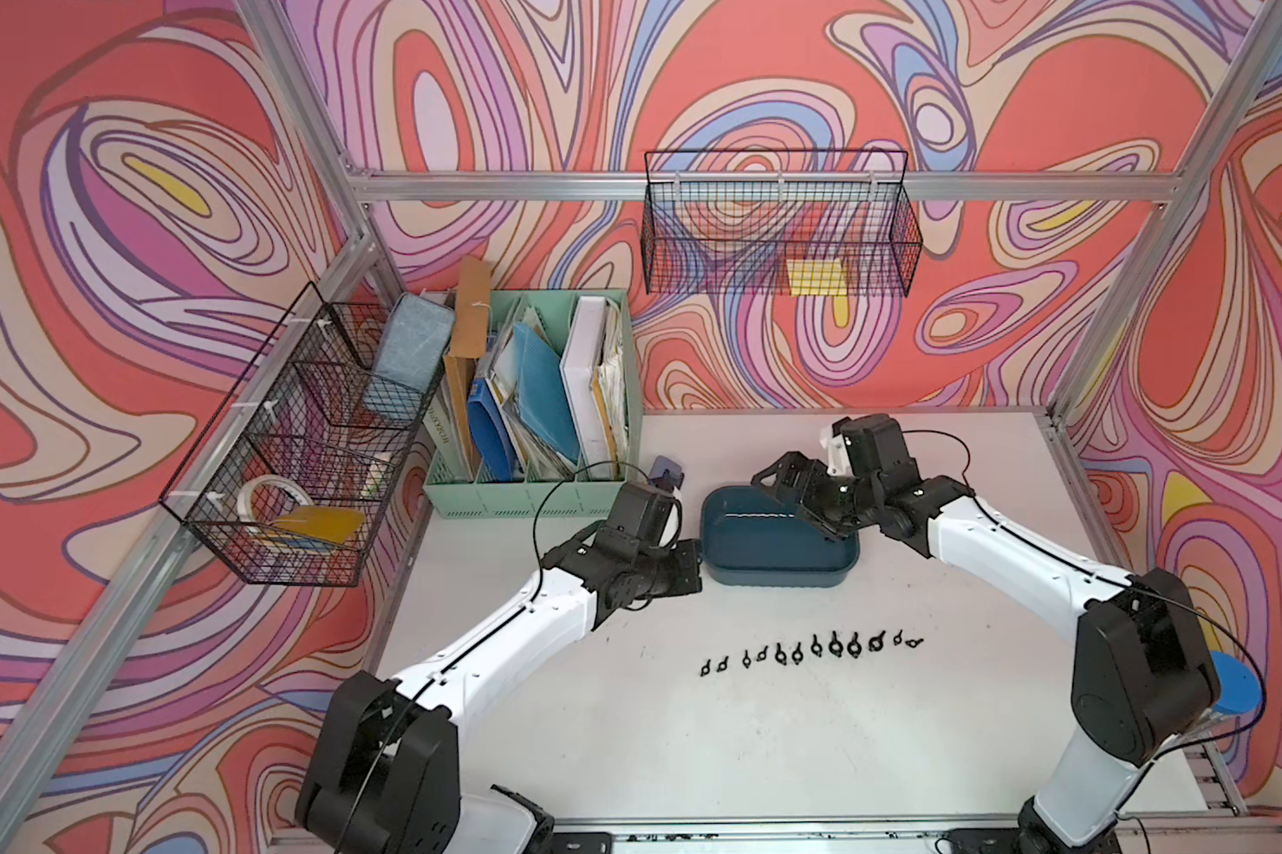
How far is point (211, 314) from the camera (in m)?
0.686
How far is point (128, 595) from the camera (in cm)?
56.5
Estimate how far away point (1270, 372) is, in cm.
77.6
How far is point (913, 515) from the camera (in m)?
0.647
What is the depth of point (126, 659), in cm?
55.3
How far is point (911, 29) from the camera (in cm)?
79.3
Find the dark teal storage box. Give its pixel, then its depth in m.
(746, 540), 1.043 m
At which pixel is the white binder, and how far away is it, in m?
(594, 352), 0.943 m
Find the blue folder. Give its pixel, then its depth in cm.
(545, 410), 97.6 cm
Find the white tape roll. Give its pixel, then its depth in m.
(268, 480), 0.715 m
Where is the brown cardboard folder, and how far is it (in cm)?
(470, 342), 85.7 cm
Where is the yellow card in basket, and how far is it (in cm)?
(335, 525), 68.9 cm
